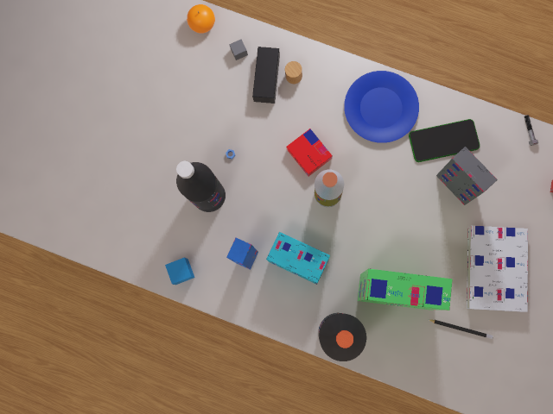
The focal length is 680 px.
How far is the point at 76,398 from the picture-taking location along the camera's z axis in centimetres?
223.6

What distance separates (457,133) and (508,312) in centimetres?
41.5

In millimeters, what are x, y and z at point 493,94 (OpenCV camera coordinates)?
(742, -385, 2313)

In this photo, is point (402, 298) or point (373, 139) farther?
point (373, 139)

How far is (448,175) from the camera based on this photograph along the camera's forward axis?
1463mm

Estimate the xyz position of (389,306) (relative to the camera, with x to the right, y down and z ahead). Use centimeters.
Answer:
(24.9, 22.0, 149.9)

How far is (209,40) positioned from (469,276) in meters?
0.806

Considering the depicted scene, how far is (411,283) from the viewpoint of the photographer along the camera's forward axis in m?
1.287

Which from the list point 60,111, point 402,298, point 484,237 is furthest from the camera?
point 60,111

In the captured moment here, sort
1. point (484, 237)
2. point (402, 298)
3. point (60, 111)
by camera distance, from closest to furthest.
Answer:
point (402, 298) → point (484, 237) → point (60, 111)

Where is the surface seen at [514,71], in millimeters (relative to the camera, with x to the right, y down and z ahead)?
(817, -467, 2322)

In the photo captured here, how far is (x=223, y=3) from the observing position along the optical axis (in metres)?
2.412

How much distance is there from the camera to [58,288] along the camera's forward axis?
2292 mm

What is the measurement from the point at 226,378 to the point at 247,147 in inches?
37.61

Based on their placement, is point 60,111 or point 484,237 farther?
point 60,111

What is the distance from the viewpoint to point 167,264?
149.3 centimetres

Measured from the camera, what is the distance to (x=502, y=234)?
1.481 metres

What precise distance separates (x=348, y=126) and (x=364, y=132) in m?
0.041

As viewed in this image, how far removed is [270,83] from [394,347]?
0.649 meters

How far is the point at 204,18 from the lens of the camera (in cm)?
156.1

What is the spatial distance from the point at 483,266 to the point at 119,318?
50.13 inches

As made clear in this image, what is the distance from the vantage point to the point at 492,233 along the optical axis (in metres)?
1.482
